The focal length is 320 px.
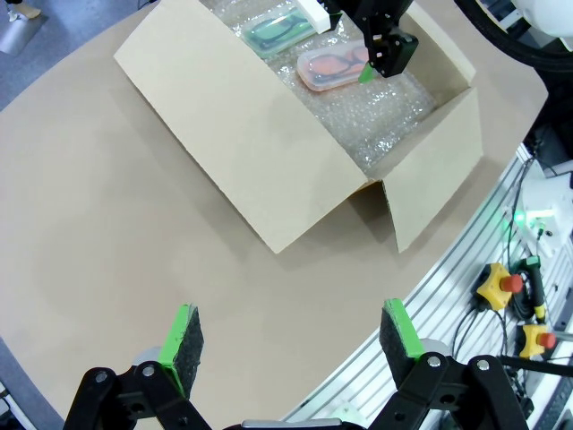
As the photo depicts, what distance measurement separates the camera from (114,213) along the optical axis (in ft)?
1.18

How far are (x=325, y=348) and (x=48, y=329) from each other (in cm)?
36.0

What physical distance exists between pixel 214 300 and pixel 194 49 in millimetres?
295

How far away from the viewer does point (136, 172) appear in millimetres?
371

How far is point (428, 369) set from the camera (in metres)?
0.09

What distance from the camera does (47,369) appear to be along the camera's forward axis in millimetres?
307

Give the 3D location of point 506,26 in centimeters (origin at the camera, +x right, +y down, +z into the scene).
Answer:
(114.5, -100.5, 118.6)

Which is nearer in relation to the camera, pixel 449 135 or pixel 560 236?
pixel 449 135

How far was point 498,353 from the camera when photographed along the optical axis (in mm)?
625

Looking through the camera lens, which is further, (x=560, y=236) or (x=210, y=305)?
(x=560, y=236)

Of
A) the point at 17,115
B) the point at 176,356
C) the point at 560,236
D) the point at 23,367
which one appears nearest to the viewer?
the point at 176,356

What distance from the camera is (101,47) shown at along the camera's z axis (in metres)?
0.38

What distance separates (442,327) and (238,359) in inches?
17.73

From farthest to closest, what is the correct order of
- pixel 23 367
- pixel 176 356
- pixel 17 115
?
1. pixel 17 115
2. pixel 23 367
3. pixel 176 356

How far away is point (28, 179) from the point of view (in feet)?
1.09

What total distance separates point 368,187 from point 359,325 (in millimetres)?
187

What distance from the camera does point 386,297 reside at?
421 mm

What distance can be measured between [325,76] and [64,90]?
1.226 ft

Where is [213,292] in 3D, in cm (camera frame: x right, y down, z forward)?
(-8.6, 8.6, 37.3)

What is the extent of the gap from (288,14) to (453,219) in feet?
1.33

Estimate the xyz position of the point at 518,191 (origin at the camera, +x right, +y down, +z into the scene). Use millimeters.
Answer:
(615, -76, 701)

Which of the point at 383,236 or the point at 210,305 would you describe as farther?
the point at 383,236

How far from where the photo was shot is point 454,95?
43.2 centimetres
